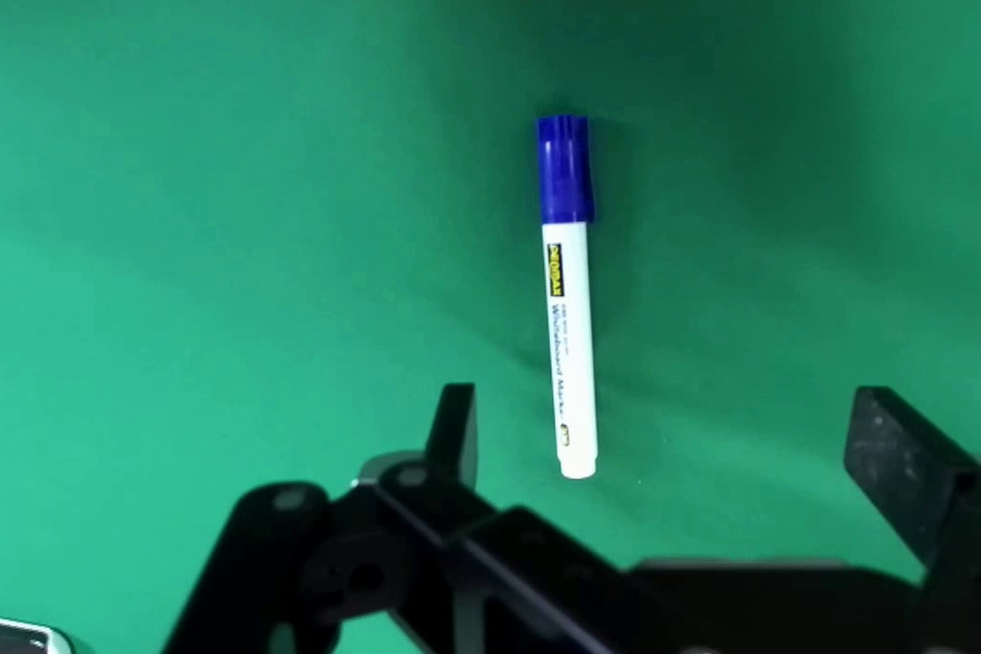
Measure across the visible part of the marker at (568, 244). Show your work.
Physical size ≈ 13.3 cm
Opposite edges: (564, 115), (576, 479)
Size in pixels = √((576 - 564)² + (479 - 115)²) = 364 px
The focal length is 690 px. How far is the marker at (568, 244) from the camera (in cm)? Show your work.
Depth = focal length × physical size / size in pixels = 690 × 13.3 / 364 = 25.2 cm
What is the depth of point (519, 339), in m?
0.266
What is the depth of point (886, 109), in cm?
24.6
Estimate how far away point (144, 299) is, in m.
0.268
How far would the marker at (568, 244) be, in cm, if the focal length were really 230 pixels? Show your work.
Depth = focal length × physical size / size in pixels = 230 × 13.3 / 364 = 8.4 cm
